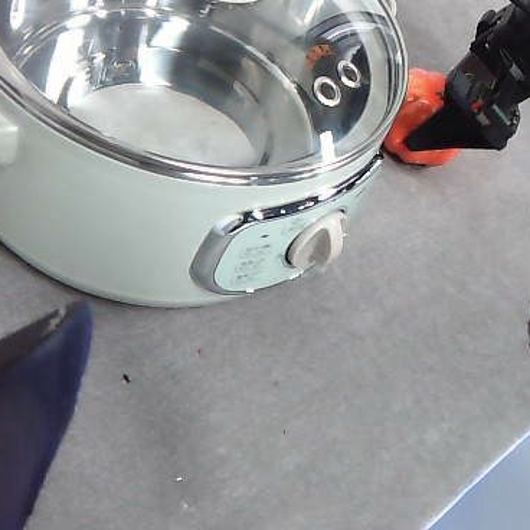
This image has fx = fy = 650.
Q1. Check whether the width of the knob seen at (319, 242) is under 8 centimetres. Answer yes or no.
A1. Yes

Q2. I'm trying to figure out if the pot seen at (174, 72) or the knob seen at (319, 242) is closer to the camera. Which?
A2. The knob

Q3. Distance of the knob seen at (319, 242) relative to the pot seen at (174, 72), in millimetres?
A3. About 202 millimetres

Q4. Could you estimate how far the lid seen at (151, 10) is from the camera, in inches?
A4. About 17 inches

